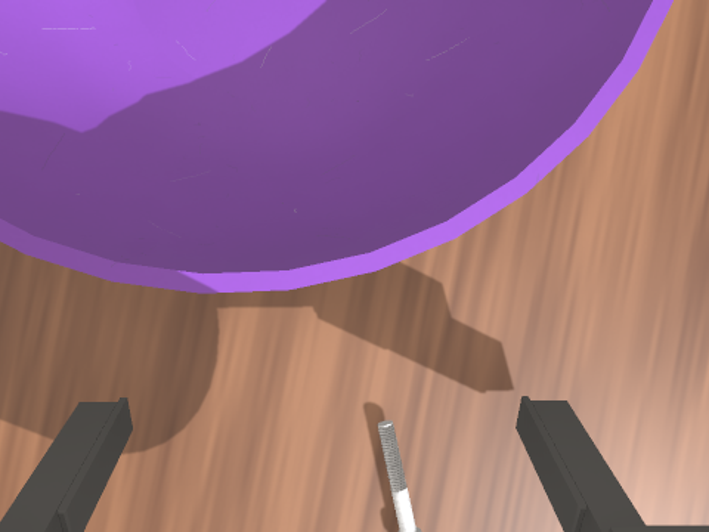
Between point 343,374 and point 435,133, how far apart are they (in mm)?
60

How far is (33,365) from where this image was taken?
0.410 feet

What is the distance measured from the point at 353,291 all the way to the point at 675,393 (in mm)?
85

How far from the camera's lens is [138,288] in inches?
5.00

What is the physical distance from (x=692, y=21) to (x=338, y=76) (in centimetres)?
9.2

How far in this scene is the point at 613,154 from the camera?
135 millimetres

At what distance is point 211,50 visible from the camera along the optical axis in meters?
0.12

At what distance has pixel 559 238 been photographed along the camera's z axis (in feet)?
0.44

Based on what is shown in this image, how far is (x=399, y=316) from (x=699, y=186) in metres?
0.08

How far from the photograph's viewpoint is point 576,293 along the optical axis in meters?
0.13

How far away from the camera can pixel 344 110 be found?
0.413 feet

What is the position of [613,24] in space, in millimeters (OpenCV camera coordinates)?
(44, -41, 92)

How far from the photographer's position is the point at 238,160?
119 mm

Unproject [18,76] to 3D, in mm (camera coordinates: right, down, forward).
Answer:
(-69, -39, 107)

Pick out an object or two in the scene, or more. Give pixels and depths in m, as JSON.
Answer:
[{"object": "bolt", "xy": [396, 478], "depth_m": 0.125}]
